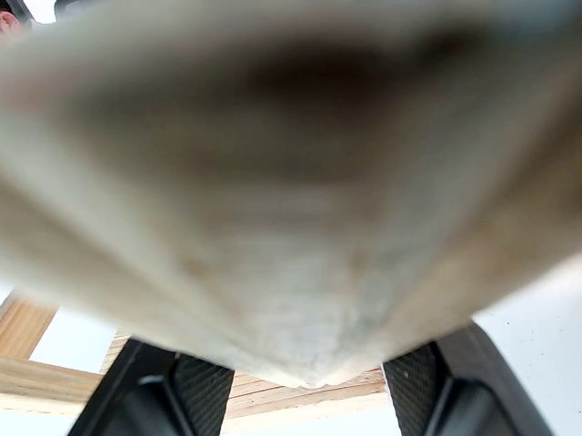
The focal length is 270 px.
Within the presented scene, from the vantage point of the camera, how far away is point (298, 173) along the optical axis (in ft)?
0.127

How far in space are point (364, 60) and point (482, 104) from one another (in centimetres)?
1.7

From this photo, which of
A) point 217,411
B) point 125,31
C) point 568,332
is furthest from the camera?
point 568,332

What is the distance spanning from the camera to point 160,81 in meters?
0.036

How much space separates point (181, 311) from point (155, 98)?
3.7cm

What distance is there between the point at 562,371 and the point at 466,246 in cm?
23.5

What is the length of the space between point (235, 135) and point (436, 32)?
0.027 meters

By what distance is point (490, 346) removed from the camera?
5.3 cm

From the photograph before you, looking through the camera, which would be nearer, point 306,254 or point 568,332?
point 306,254

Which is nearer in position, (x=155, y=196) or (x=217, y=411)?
(x=155, y=196)

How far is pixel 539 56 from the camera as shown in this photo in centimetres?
3.5

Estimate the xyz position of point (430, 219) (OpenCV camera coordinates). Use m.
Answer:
(0.020, -0.002, 0.042)

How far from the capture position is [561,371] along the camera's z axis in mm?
191

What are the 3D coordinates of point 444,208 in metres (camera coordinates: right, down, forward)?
(0.021, -0.004, 0.041)

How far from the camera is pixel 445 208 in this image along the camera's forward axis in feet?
0.134

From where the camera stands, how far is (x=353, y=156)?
3.8cm

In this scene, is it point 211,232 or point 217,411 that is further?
point 217,411

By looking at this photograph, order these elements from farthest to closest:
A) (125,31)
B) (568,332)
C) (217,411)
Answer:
(568,332) > (217,411) > (125,31)

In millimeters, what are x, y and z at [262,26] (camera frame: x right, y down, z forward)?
(-5, -25, 33)

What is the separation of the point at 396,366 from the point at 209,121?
0.231ft

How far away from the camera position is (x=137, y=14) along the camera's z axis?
0.110ft

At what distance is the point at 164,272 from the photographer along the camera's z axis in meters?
0.048

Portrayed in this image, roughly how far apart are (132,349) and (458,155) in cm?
6.9
